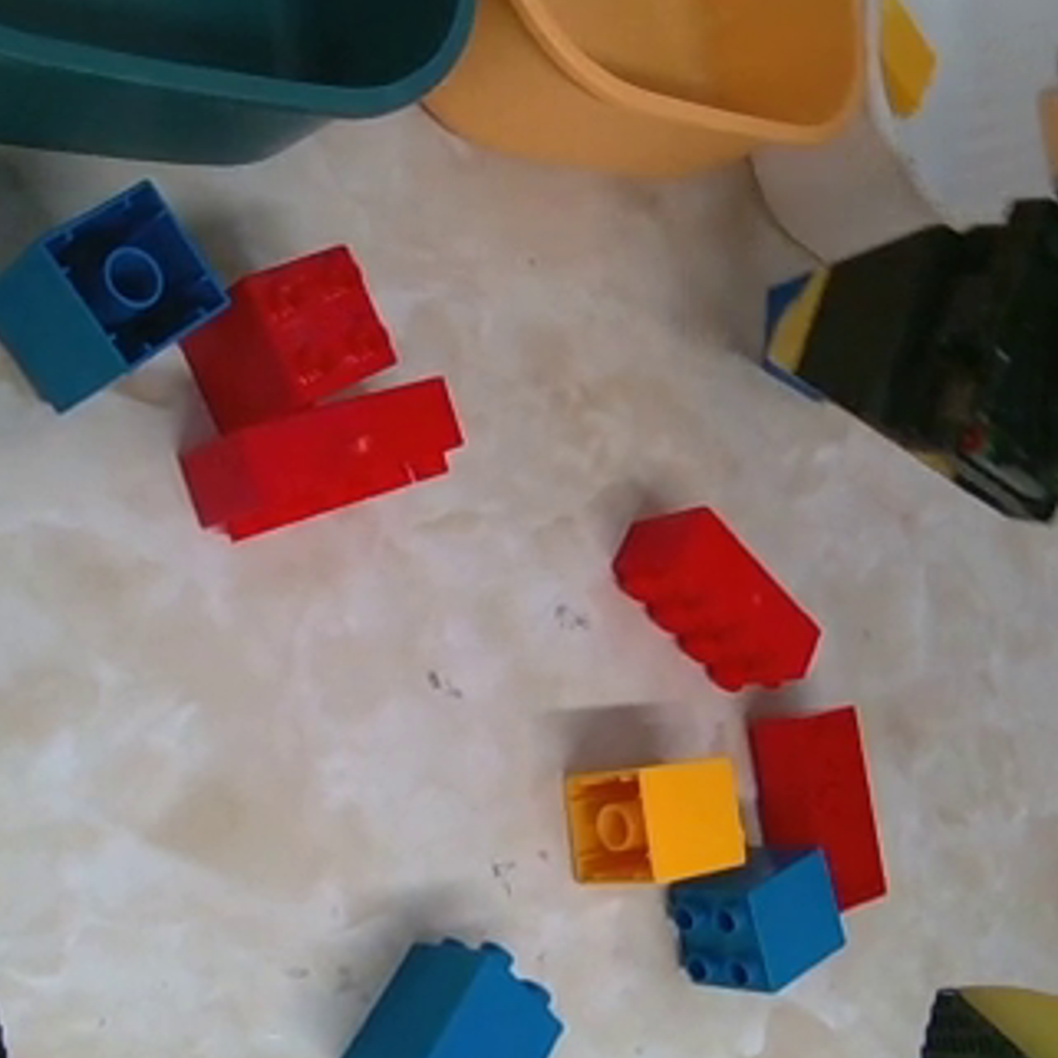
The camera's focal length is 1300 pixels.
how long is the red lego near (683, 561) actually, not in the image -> roughly 69 mm
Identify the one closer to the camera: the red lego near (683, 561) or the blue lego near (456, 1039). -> the blue lego
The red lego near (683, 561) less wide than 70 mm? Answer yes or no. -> yes
